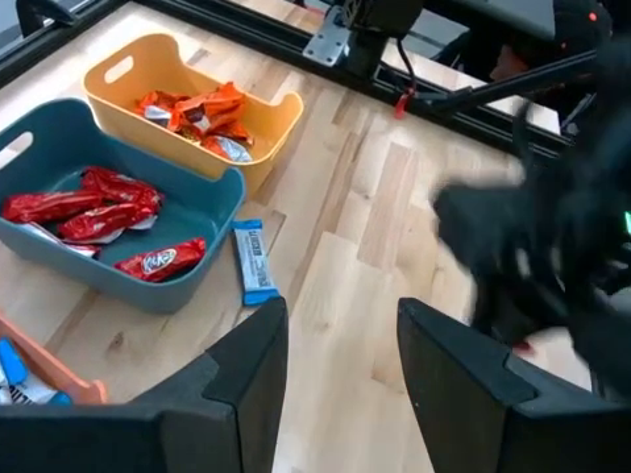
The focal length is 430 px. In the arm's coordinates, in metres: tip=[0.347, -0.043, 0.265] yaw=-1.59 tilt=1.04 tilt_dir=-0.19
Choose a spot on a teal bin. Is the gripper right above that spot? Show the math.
Teal bin: at (69, 146)
Spot straight below the gripper: below the image
Gap right in the image ≈ -0.187 m
Gap up in the image ≈ 0.277 m
Image right, in the arm's axes = (cos(yaw), sin(yaw)) = (cos(-1.59), sin(-1.59)) = (-0.019, -1.000)
Image up, in the arm's axes = (-sin(yaw), cos(yaw)) = (1.000, -0.019)
Move = gap right * image right + gap up * image up = -0.187 * (-0.019, -1.000) + 0.277 * (1.000, -0.019) = (0.281, 0.182) m
Goal = tip + move = (0.347, -0.043) + (0.281, 0.182) = (0.628, 0.139) m
Length of the move = sqrt(0.281^2 + 0.182^2) = 0.335 m
Lined up (within 0.02 m)? 0.335 >= 0.02, so no
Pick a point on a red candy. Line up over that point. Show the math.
Red candy: at (36, 206)
Spot straight below the gripper: below the image
Gap right in the image ≈ -0.191 m
Gap up in the image ≈ 0.201 m
Image right, in the arm's axes = (cos(yaw), sin(yaw)) = (cos(-1.59), sin(-1.59)) = (-0.019, -1.000)
Image up, in the arm's axes = (-sin(yaw), cos(yaw)) = (1.000, -0.019)
Move = gap right * image right + gap up * image up = -0.191 * (-0.019, -1.000) + 0.201 * (1.000, -0.019) = (0.205, 0.187) m
Goal = tip + move = (0.347, -0.043) + (0.205, 0.187) = (0.552, 0.144) m
Length of the move = sqrt(0.205^2 + 0.187^2) = 0.277 m
Already lined up (within 0.02 m)? 0.277 >= 0.02, so no
